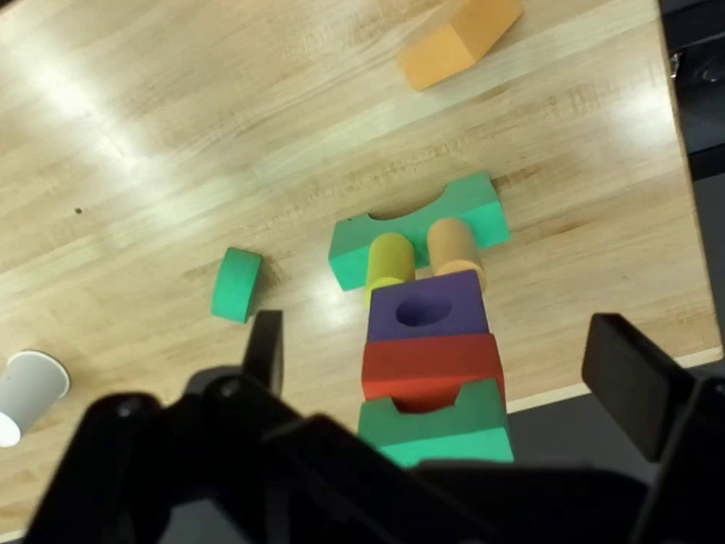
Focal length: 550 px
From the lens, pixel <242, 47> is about 18.7 inches away.
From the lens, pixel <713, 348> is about 23.8 inches away.
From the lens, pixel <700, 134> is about 40.4 inches away.
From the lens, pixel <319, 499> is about 3.3 inches away.
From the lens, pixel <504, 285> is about 22.8 inches away.
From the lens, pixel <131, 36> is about 18.7 inches away.
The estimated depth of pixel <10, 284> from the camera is 24.0 inches.
